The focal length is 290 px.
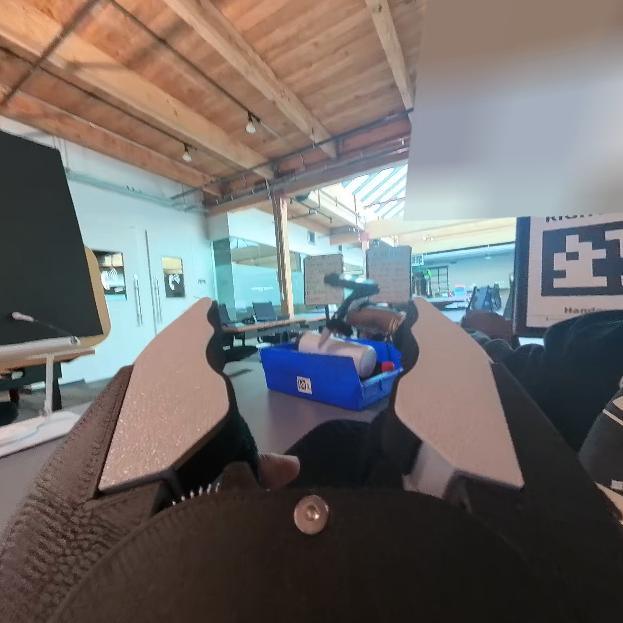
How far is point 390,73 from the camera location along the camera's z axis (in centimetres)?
331.4

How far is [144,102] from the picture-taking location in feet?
10.376

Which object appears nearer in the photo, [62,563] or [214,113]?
[62,563]

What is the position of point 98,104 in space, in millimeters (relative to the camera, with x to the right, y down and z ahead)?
(-2536, -2462, 3529)

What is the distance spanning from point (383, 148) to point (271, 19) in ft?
7.121

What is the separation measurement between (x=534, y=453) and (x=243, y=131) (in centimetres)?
501.4

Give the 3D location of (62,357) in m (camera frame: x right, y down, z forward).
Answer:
(-1.298, 0.247, 1.510)

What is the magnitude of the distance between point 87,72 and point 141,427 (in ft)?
13.100

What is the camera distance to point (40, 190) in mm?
599

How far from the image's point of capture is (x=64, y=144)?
391.8 centimetres

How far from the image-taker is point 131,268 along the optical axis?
15.820 feet

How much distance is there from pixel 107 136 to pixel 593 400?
214.37 inches

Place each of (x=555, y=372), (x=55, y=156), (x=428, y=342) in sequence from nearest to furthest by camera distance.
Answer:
1. (x=428, y=342)
2. (x=555, y=372)
3. (x=55, y=156)

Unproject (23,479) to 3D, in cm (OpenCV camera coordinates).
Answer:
(-37.0, 21.7, 36.8)

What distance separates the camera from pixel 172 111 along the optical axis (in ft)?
11.320

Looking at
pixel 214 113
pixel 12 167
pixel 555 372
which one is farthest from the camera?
pixel 214 113

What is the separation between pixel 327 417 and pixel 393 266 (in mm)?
1297

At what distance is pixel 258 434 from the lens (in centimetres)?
44.9

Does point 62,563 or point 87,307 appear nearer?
point 62,563

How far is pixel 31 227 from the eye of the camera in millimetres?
564

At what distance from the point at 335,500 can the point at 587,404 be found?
0.352 m

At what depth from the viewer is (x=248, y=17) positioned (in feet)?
8.458

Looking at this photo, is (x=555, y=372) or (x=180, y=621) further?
(x=555, y=372)
